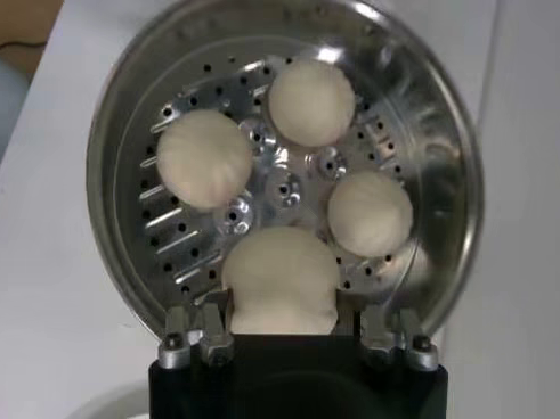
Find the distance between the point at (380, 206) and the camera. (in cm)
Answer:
approx. 30.2 cm
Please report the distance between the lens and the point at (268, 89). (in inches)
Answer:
approx. 13.1 in
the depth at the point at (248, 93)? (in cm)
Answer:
approx. 32.7 cm
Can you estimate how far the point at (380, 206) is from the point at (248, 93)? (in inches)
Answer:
approx. 5.9 in
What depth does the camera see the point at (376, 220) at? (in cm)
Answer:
approx. 30.2 cm
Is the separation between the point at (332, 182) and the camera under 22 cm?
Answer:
no
